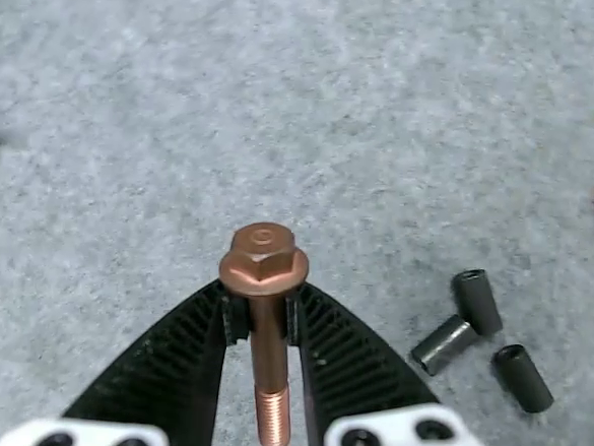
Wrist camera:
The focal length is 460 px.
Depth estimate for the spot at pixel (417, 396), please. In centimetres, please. 9 cm
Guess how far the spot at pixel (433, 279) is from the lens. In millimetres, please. 263 mm
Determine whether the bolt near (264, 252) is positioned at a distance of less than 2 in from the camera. nope
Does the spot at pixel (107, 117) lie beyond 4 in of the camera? yep
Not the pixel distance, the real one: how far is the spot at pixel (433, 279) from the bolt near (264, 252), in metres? 0.17 m
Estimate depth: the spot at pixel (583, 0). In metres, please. 0.28 m
